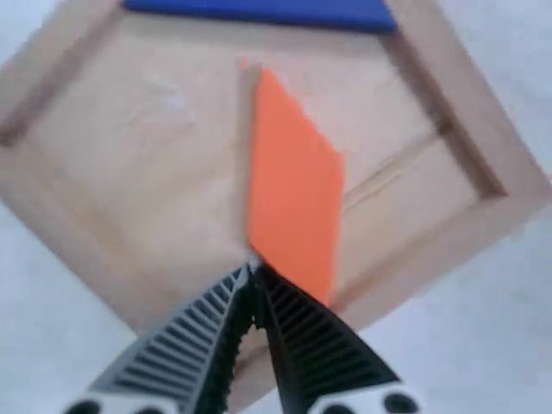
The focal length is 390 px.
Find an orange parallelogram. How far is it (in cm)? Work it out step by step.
Pixel: (293, 181)
Endpoints: (249, 182), (341, 189)
Apparent size = √((341 - 249)² + (189 - 182)²) = 92 px
Physical size ≈ 2.7 cm
Depth = focal length · physical size / apparent size = 390 · 2.7 / 92 = 11.4 cm
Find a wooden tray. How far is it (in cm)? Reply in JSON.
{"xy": [496, 147], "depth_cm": 10.6}
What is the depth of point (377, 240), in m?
0.11
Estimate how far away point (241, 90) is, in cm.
10.5
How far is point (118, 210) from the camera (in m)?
0.12
